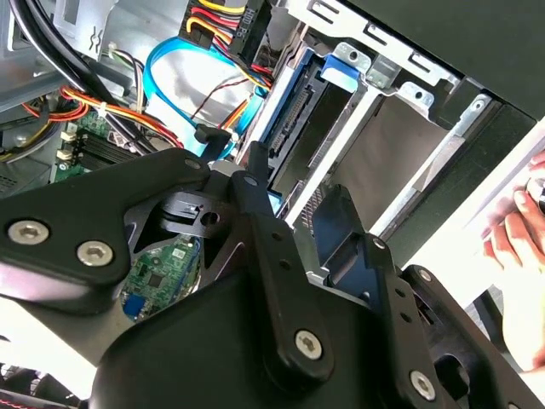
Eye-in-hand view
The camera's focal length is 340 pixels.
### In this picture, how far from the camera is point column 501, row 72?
13.2 centimeters

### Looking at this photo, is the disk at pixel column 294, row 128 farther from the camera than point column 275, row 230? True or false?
True

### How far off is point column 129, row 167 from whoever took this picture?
9.2 centimeters

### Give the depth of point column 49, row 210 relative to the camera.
6.9 centimeters

